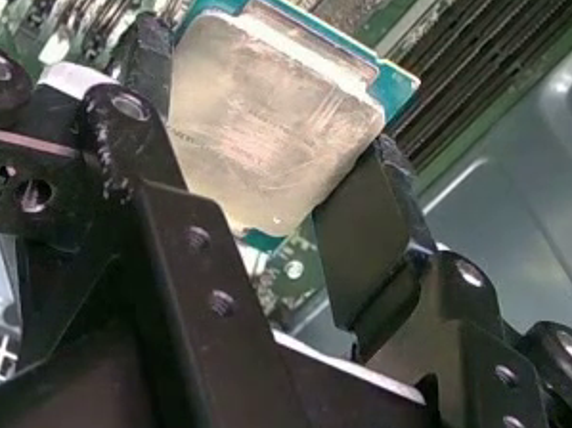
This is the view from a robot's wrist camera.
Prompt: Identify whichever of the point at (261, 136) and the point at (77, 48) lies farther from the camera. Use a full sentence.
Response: From the camera's viewpoint, the farther of the point at (261, 136) and the point at (77, 48) is the point at (77, 48).

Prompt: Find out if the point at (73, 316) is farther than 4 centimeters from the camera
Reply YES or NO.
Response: YES.

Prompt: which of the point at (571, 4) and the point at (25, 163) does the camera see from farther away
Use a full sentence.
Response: Checking the point at (571, 4) against the point at (25, 163), the farther from the camera turns out to be the point at (571, 4).

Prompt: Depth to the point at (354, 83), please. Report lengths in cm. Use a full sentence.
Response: By my estimate, the point at (354, 83) is 14.2 centimeters from the camera.

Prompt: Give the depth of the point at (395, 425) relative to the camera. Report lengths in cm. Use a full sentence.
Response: Measured from the camera, the point at (395, 425) is 9.0 centimeters away.

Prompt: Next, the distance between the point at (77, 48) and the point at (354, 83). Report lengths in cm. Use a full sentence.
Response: The segment joining the point at (77, 48) and the point at (354, 83) has a length of 13.2 centimeters.

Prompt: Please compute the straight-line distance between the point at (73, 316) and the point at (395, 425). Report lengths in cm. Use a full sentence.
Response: Measured point to point, the point at (73, 316) and the point at (395, 425) are 4.0 centimeters apart.

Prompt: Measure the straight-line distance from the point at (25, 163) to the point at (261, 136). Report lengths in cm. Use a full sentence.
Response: The distance from the point at (25, 163) to the point at (261, 136) is 5.6 centimeters.

